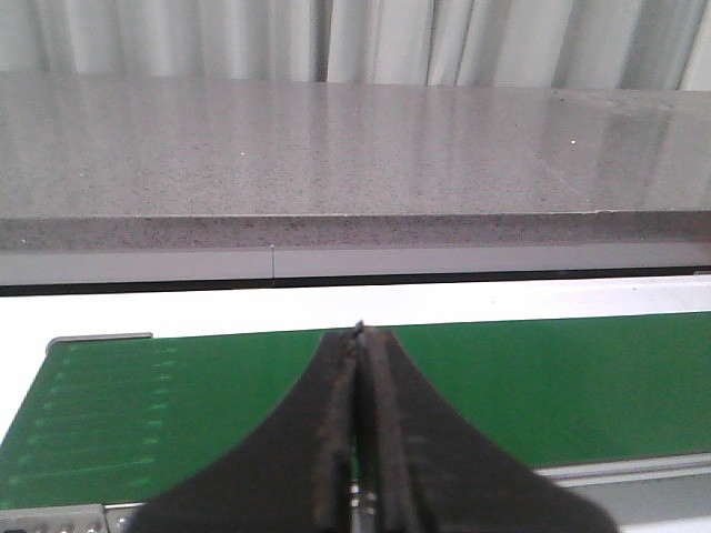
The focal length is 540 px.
- So how far away from us is point [568, 72] in this picture in metres? A rough figure will do.
- 1.25 m or so.
- I want the one farther from the camera, point [578, 289] or point [90, 72].
- Point [90, 72] is deeper.
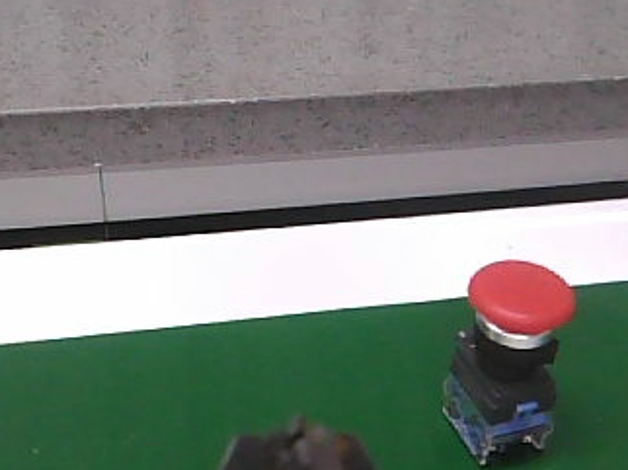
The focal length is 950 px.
- So how far away from us is point [400, 447] in this picture in metres? A rough figure will do.
- 0.38 m or so.
- I want the one farther from the camera, point [607, 431] or point [252, 22].
- Point [252, 22] is deeper.
